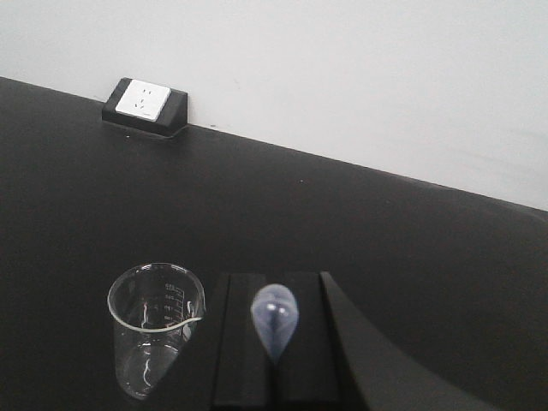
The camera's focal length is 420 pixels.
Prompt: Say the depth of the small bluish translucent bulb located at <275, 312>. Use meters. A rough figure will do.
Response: 0.10 m

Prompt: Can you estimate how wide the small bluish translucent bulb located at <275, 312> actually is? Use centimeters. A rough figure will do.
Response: 1 cm

